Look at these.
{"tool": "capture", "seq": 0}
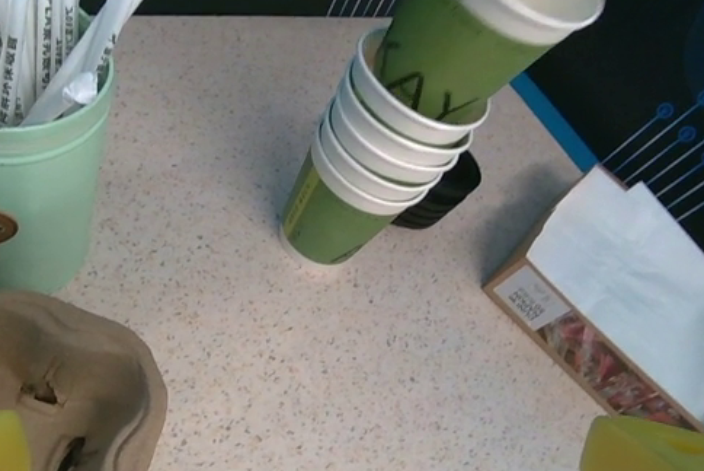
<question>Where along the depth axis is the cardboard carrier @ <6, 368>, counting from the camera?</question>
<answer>About 268 mm.</answer>
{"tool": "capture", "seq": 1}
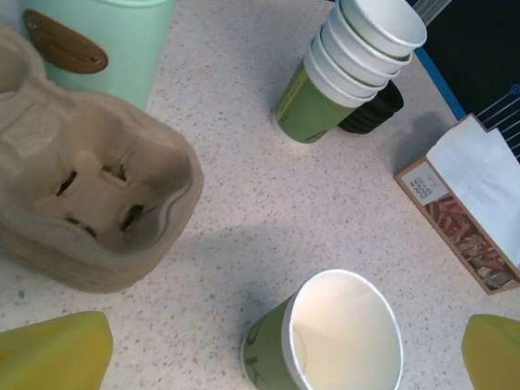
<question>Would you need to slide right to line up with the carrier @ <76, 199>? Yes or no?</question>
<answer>No.</answer>
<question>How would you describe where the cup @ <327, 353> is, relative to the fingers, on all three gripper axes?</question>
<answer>Right: 35 mm, down: 176 mm, forward: 141 mm.</answer>
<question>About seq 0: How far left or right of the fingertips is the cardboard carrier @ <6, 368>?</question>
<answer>Left: 141 mm.</answer>
